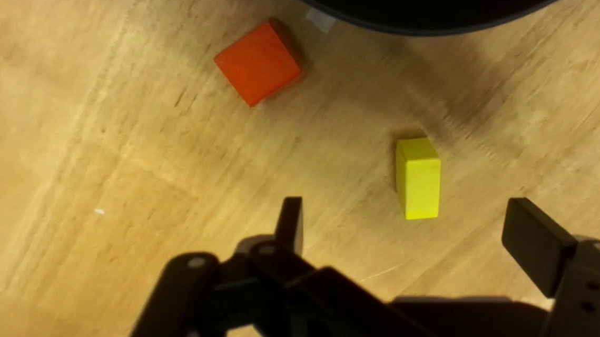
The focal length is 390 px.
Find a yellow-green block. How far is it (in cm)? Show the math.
Pixel: (417, 160)
Endpoints: (418, 138), (418, 218)
Apparent size = 218 - 138 = 80 px
True size ≈ 4.5 cm
Distance from the camera = focal length × true size / apparent size = 390 × 4.5 / 80 = 21.9 cm
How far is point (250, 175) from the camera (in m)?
0.228
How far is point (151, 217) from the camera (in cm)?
23.9
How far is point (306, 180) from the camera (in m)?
0.231
